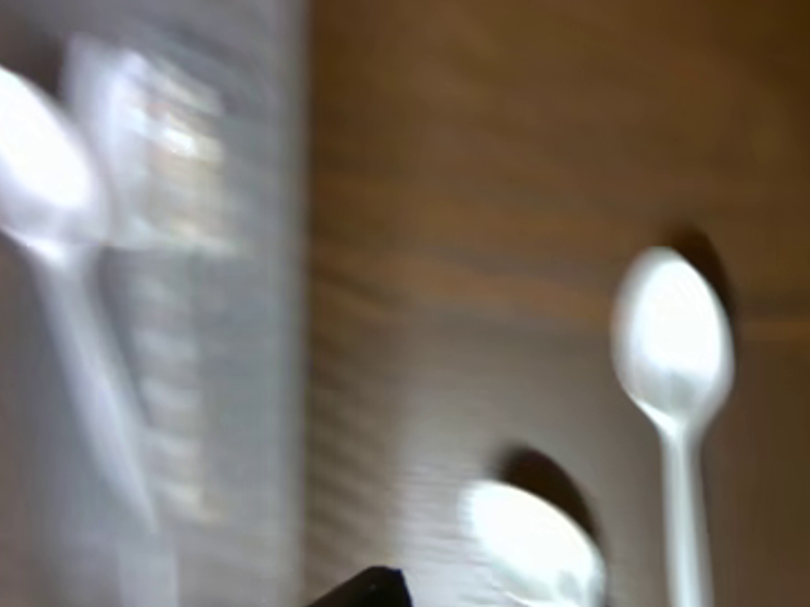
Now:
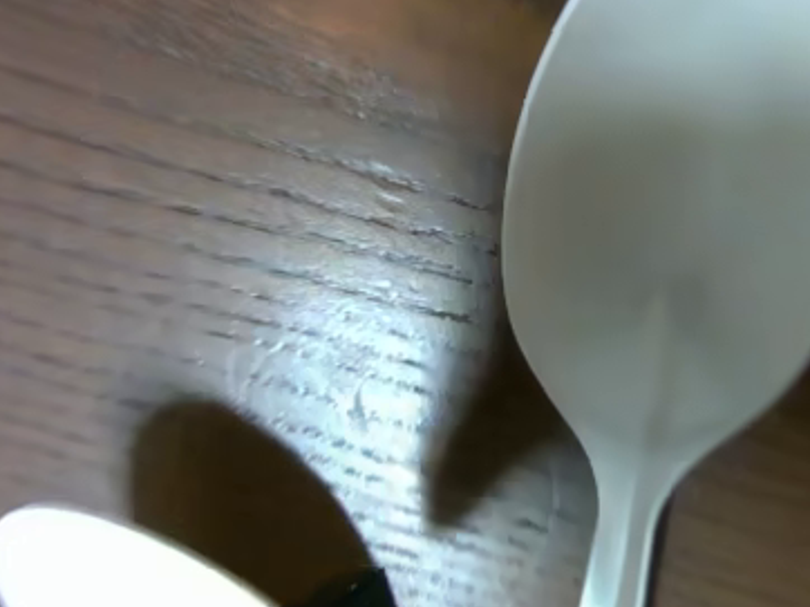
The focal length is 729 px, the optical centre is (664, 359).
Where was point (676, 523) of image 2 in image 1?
[704, 457]
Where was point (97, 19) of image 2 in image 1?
[487, 328]
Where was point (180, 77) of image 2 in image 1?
[513, 339]
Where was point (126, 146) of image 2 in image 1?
[496, 365]
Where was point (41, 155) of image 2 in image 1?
[469, 374]
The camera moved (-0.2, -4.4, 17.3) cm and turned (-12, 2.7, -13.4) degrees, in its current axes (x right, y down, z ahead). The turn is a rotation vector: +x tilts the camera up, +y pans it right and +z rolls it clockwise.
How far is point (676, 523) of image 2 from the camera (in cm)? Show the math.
In image 1: (704, 457)
Lens distortion: small
With the camera's turn undone = (704, 457) rotated by (12, -2.7, 13.4) degrees = (664, 308)
Parallax in y = 308 - 523 = -215 px
Pixels from centre = 308 - 359 = -51 px
Depth = (focal length * move down - pixels from centre * move ahead) / parallax = (729 * (-4.4) - (-51) * 17.3) / (-215) = (-3207.6 - (-882.3)) / (-215) = -2325.3 / (-215) = 10.8 cm
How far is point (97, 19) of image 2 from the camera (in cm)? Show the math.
In image 1: (487, 328)
Lens distortion: too large to triangulate
Depth by eye: about 8.2 cm
